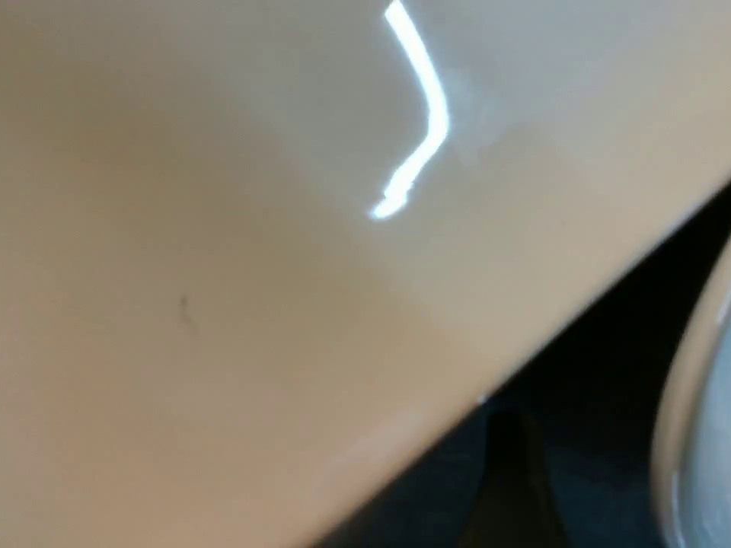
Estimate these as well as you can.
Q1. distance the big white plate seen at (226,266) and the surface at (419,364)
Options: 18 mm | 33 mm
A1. 33 mm

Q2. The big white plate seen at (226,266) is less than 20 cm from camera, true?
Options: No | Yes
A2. Yes

